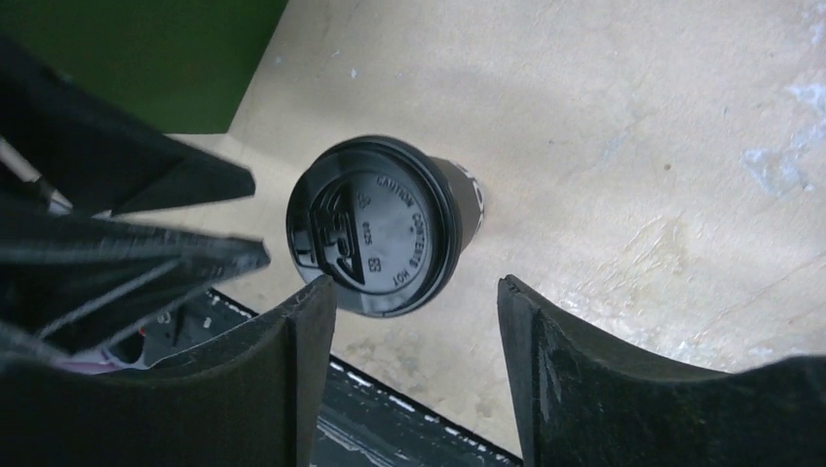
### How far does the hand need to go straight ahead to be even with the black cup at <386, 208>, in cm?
5.0 centimeters

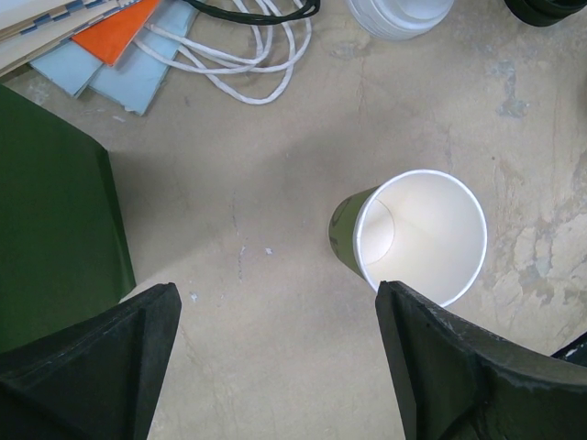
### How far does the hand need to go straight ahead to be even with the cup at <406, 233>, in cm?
14.5 centimeters

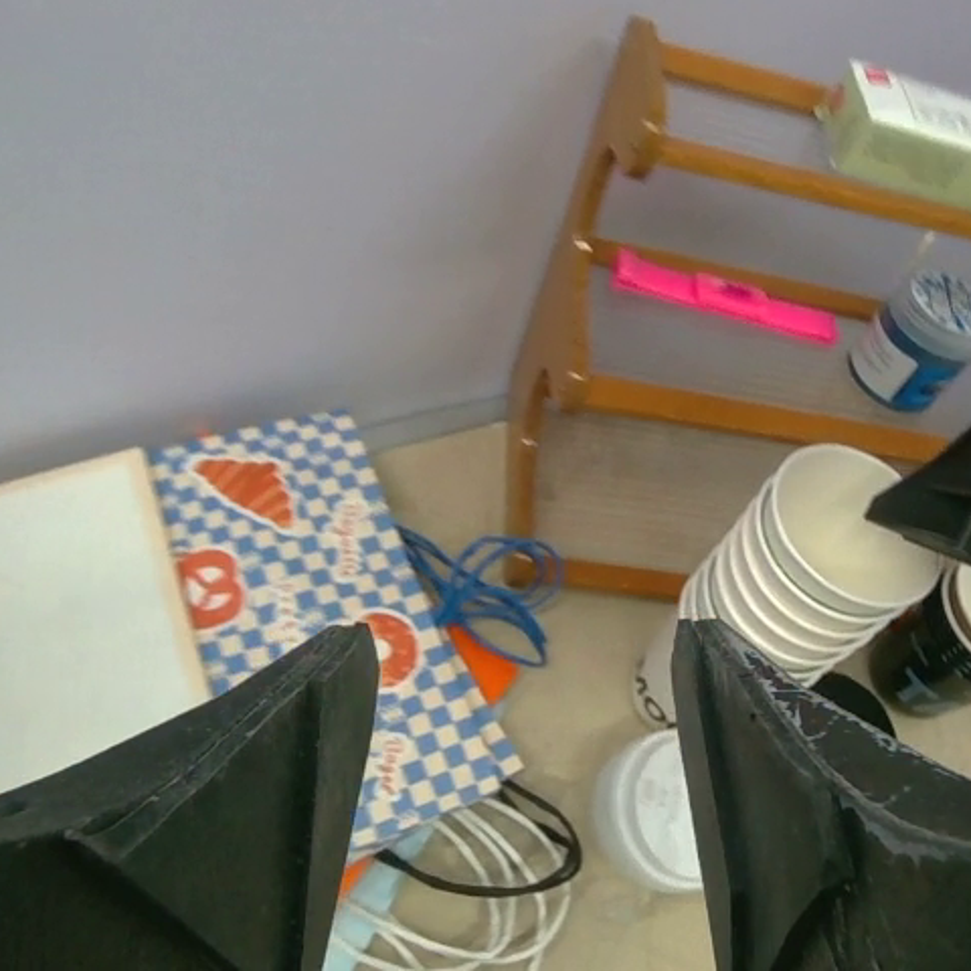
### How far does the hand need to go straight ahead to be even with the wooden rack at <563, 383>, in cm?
29.9 centimeters

